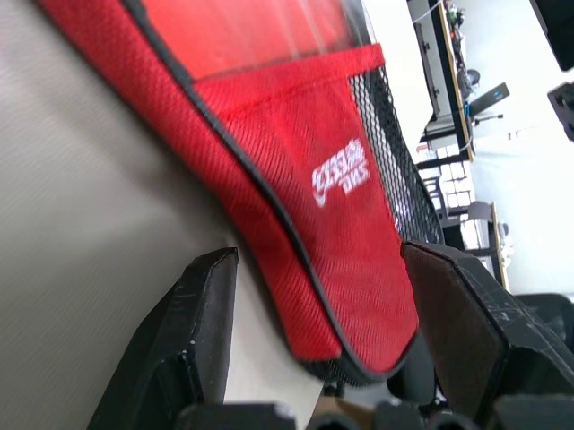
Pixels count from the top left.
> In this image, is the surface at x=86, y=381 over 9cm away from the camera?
no
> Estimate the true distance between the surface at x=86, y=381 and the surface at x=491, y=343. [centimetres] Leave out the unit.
7.8
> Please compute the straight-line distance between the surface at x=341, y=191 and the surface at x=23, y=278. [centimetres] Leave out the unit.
10.0
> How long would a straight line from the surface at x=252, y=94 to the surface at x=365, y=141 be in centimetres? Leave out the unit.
7.7
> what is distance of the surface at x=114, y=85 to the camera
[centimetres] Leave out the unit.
7.9
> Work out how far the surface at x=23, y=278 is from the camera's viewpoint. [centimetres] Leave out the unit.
6.6
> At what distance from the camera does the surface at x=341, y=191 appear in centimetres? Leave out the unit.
13.4
